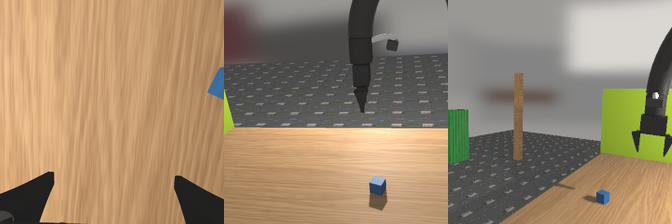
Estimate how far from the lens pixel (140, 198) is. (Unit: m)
About 0.357 meters.
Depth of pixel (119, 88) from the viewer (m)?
Close to 0.323 meters.
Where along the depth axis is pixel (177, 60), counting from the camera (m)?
It's 0.317 meters away.
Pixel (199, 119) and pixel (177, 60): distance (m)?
That's roughly 0.076 meters.
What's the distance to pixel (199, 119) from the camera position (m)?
I'd estimate 0.334 meters.
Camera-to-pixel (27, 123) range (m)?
Close to 0.330 meters.
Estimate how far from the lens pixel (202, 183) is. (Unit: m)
Its depth is about 0.354 meters.
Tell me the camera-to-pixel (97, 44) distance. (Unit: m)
0.311 meters.
